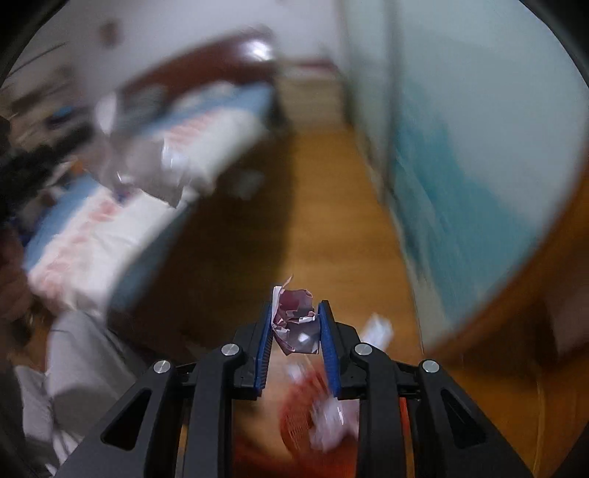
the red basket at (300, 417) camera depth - 47.2 centimetres.
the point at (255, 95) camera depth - 123.7 centimetres.
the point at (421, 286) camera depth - 64.7 centimetres.
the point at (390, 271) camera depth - 81.9 centimetres.
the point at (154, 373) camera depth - 6.2 centimetres.
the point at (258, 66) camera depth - 146.8 centimetres.
